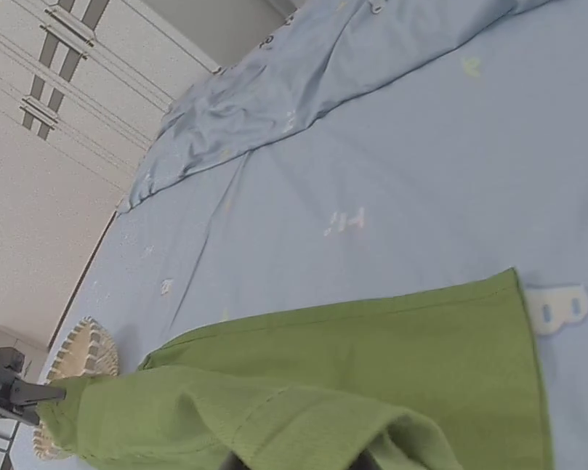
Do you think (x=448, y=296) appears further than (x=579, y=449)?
Yes

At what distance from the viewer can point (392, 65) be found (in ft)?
1.538

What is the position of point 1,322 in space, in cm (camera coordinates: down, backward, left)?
(71.7, -253.5, 237.8)

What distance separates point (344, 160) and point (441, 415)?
32.2 cm

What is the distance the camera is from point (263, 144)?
26.39 inches

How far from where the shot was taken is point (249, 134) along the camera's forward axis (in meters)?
0.701

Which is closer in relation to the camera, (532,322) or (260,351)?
(532,322)

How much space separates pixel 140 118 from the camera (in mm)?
1682

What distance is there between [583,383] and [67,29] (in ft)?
5.807

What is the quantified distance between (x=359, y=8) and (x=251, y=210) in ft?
1.194

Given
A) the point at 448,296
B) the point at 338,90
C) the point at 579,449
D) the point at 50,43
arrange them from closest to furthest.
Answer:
the point at 579,449
the point at 448,296
the point at 338,90
the point at 50,43

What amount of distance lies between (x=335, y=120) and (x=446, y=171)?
9.48 inches

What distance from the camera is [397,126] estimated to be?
41.9cm

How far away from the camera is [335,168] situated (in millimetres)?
468

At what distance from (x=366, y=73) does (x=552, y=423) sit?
18.35 inches

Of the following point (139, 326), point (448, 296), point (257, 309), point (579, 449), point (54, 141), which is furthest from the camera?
point (54, 141)

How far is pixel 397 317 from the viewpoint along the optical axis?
0.918 feet

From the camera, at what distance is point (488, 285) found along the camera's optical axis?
0.779ft

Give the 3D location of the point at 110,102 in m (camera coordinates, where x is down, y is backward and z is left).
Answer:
(-0.632, -1.622, 0.875)

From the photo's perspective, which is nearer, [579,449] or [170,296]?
[579,449]

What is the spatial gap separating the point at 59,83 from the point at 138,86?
0.496 metres

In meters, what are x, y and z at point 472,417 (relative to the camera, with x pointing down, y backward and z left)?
(0.112, -0.205, -0.109)

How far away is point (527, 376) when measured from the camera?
0.193 m
